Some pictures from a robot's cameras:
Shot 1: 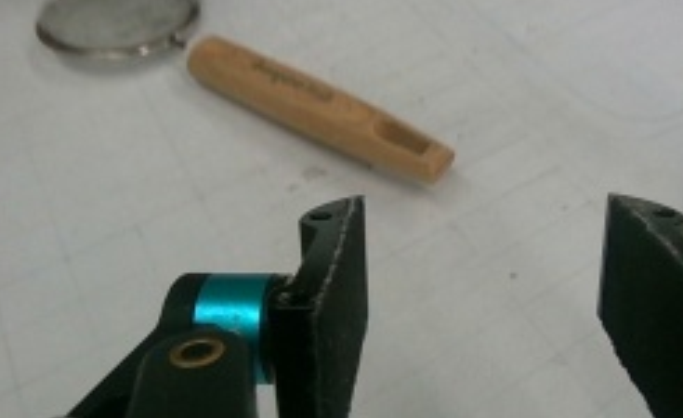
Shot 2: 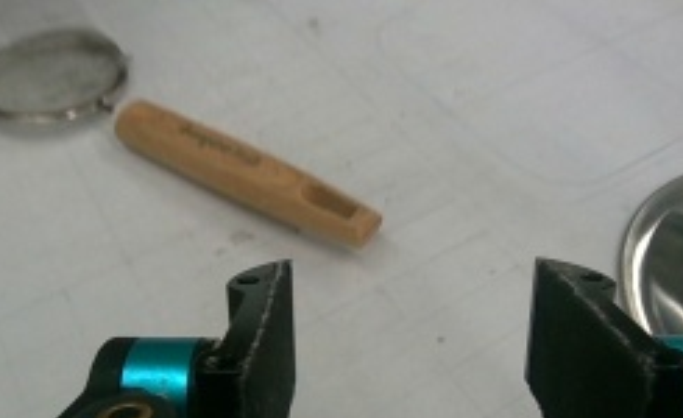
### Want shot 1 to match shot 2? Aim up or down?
Up

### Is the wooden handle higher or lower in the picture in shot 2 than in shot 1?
Lower

